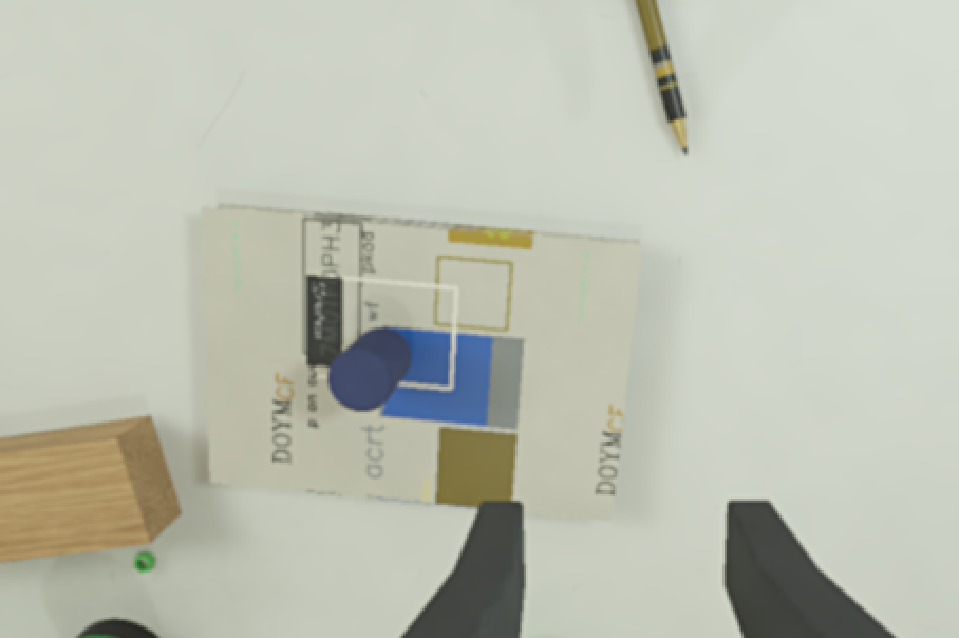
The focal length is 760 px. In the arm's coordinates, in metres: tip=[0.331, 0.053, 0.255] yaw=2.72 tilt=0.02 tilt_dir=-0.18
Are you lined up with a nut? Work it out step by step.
Nut: pixel (140, 565)
Going straight down, the gripper lands at: (600, 316)
Error right in the picture ~ -0.244 m
Error up in the picture ~ -0.137 m
Picture right, in the arm's axes = (cos(yaw), sin(yaw)) = (cos(2.72), sin(2.72)) = (-0.912, 0.409)
Picture up, in the arm's axes = (-sin(yaw), cos(yaw)) = (-0.409, -0.912)
Move = error right * picture right + error up * picture up = -0.244 * (-0.912, 0.409) + (-0.137) * (-0.409, -0.912) = (0.279, 0.025) m
New position = tip + move = (0.331, 0.053) + (0.279, 0.025) = (0.610, 0.078) m
Distance to move = sqrt(0.279**2 + 0.025**2) = 0.280 m
Lined up (within 0.02 m)? 0.280 >= 0.02, so no
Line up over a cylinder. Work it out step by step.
Cylinder: pixel (370, 370)
Going straight down, the gripper lands at: (600, 316)
Error right in the picture ~ -0.095 m
Error up in the picture ~ -0.013 m
Picture right, in the arm's axes = (cos(yaw), sin(yaw)) = (cos(2.72), sin(2.72)) = (-0.912, 0.409)
Picture up, in the arm's axes = (-sin(yaw), cos(yaw)) = (-0.409, -0.912)
Move = error right * picture right + error up * picture up = -0.095 * (-0.912, 0.409) + (-0.013) * (-0.409, -0.912) = (0.092, -0.027) m
New position = tip + move = (0.331, 0.053) + (0.092, -0.027) = (0.423, 0.026) m
Distance to move = sqrt(0.092**2 + (-0.027)**2) = 0.096 m
Lined up to begin with (within 0.02 m)? 0.096 >= 0.02, so no
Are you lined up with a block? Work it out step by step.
Block: pixel (83, 489)
Going straight down, the gripper lands at: (600, 316)
Error right in the picture ~ -0.247 m
Error up in the picture ~ -0.079 m
Picture right, in the arm's axes = (cos(yaw), sin(yaw)) = (cos(2.72), sin(2.72)) = (-0.912, 0.409)
Picture up, in the arm's axes = (-sin(yaw), cos(yaw)) = (-0.409, -0.912)
Move = error right * picture right + error up * picture up = -0.247 * (-0.912, 0.409) + (-0.079) * (-0.409, -0.912) = (0.258, -0.029) m
New position = tip + move = (0.331, 0.053) + (0.258, -0.029) = (0.589, 0.024) m
Distance to move = sqrt(0.258**2 + (-0.029)**2) = 0.260 m
Lined up (within 0.02 m)? 0.260 >= 0.02, so no
